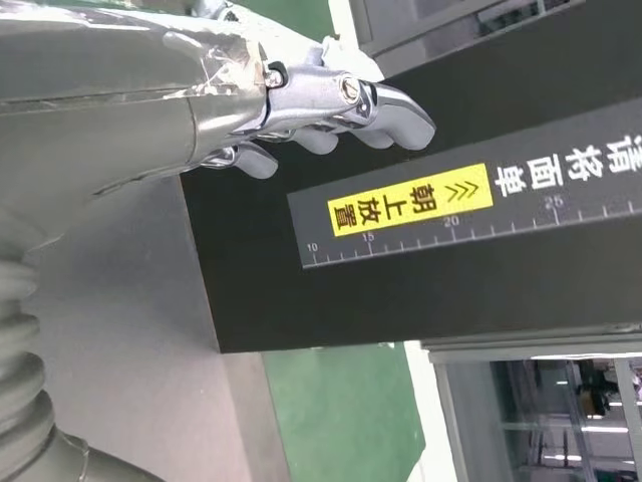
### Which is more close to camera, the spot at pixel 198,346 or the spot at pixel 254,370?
The spot at pixel 198,346 is closer.

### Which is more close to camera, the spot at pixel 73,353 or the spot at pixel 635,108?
The spot at pixel 635,108 is closer.

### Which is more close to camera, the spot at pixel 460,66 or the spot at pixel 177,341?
The spot at pixel 460,66 is closer.

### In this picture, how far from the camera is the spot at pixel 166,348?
I'd estimate 11.3 in.

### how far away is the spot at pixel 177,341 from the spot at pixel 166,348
Approximately 0.4 in.

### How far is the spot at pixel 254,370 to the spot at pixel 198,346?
Best guess: 2.7 in.

